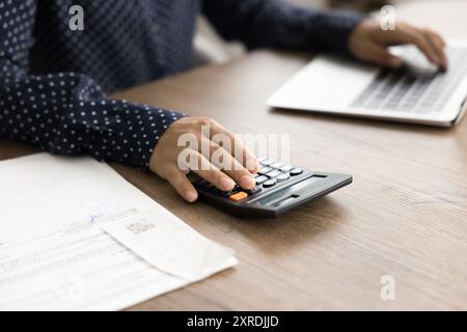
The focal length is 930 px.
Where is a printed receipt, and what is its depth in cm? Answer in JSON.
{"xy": [170, 245], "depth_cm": 95.7}
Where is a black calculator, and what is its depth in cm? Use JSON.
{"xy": [273, 191], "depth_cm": 102.4}
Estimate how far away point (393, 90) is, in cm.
135.0
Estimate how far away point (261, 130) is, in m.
1.23
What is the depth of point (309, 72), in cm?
145.5
